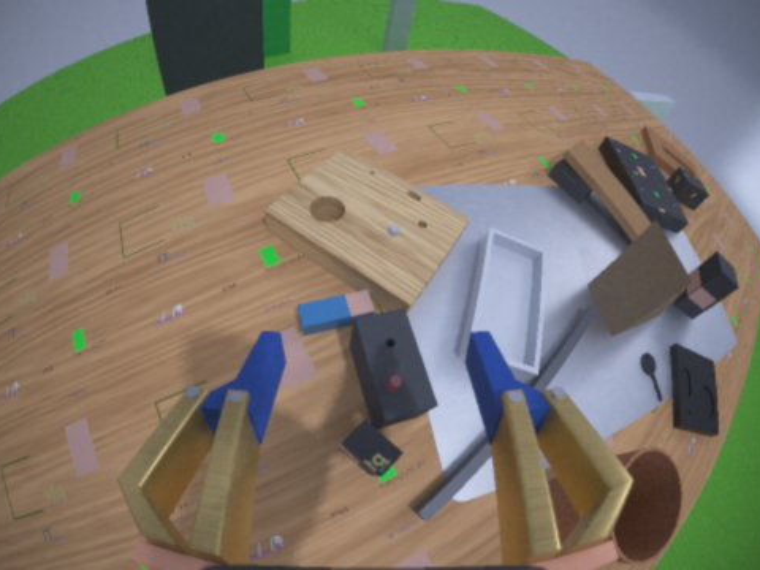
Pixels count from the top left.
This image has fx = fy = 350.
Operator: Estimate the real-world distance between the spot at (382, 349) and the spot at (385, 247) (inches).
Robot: 4.0
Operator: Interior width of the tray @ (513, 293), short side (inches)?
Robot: 2.3
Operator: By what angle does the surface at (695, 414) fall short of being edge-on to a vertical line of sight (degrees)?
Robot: 86
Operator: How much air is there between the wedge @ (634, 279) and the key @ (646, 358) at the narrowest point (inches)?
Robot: 1.3
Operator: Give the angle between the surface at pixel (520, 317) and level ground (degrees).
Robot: 0
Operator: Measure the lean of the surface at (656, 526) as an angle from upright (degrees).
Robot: 1
